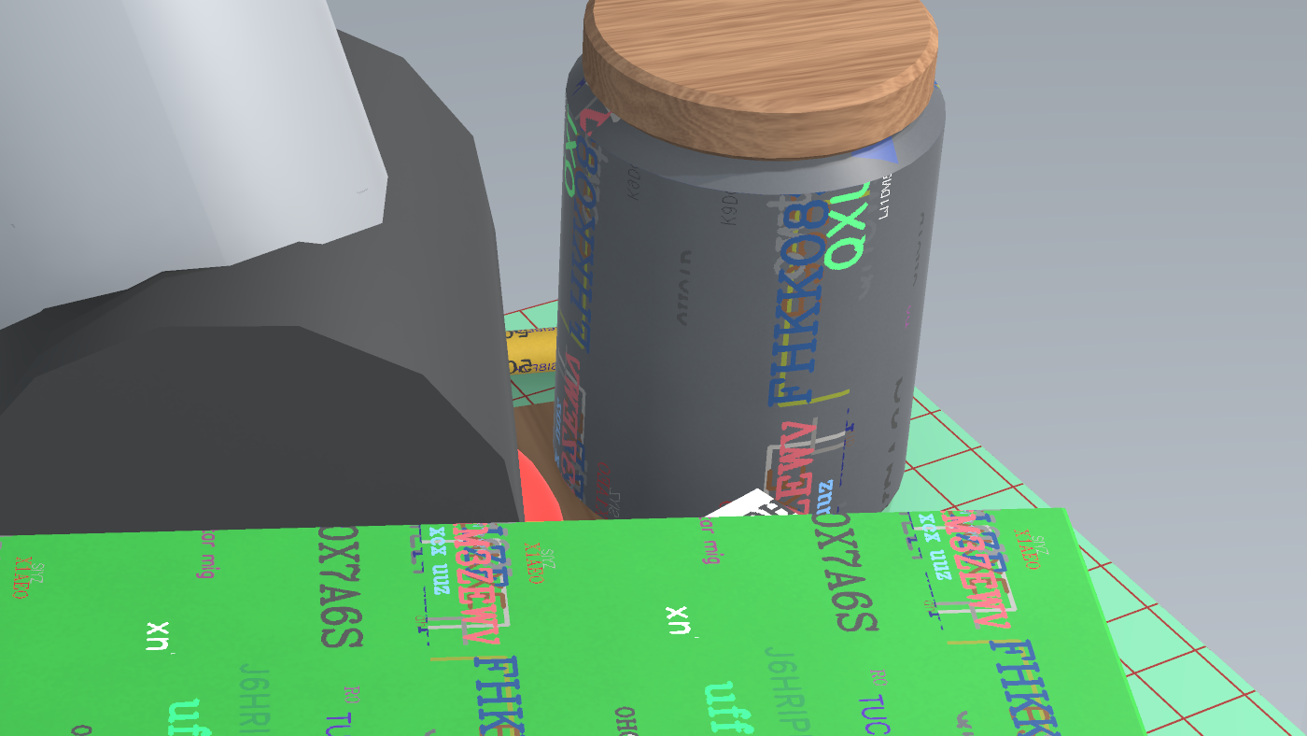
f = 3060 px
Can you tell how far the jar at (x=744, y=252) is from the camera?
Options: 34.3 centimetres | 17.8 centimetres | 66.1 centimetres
66.1 centimetres
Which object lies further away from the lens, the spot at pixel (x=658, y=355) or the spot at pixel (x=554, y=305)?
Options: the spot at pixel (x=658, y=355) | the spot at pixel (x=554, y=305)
the spot at pixel (x=554, y=305)
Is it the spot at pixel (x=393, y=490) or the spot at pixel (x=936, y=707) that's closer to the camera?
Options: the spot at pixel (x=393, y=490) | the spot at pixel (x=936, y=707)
the spot at pixel (x=936, y=707)
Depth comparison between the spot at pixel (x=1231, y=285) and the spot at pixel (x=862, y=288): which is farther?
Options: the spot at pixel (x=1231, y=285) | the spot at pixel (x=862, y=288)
the spot at pixel (x=1231, y=285)
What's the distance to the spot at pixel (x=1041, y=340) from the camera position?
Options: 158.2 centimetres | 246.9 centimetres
246.9 centimetres
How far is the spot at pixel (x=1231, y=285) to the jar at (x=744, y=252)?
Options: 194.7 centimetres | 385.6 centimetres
194.7 centimetres
